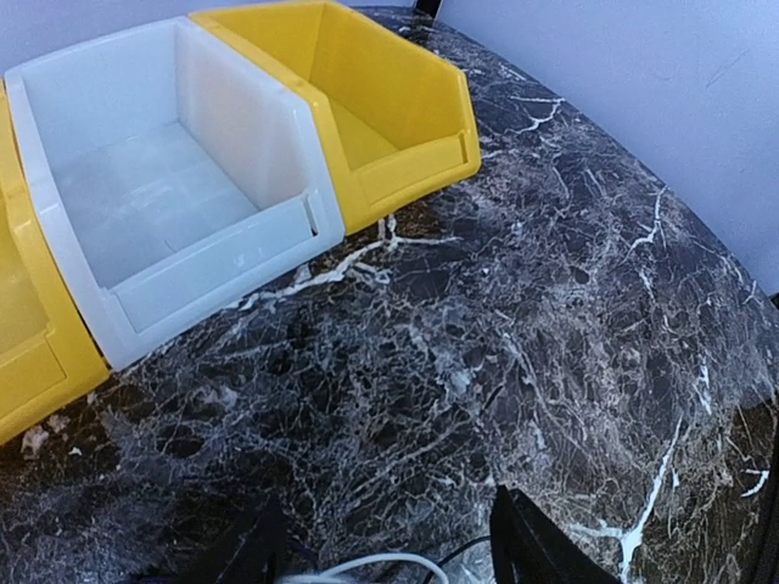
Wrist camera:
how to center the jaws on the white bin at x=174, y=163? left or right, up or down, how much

left: 13.3 cm, up: 6.7 cm

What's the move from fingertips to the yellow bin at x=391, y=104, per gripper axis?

right: 0.5 cm, up: 9.8 cm, forward: 24.4 cm

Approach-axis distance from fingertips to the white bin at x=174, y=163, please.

18.4 cm

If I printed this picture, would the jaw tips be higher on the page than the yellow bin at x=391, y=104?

no

